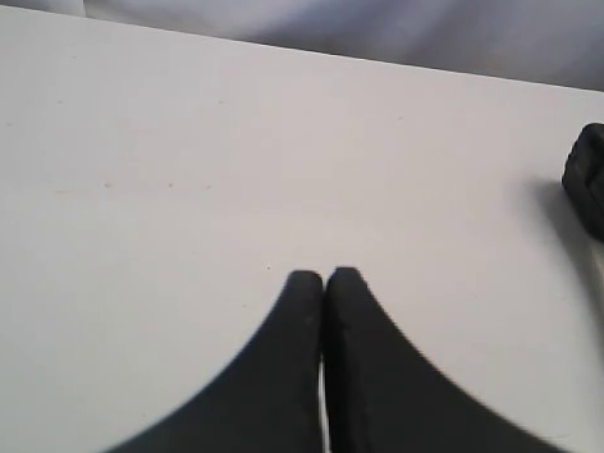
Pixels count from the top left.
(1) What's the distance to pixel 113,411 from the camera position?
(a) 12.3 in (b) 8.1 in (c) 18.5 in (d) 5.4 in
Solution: (a) 12.3 in
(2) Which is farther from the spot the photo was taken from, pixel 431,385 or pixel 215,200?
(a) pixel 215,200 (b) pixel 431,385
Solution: (a) pixel 215,200
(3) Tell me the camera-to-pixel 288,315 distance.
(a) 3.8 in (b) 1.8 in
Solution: (a) 3.8 in
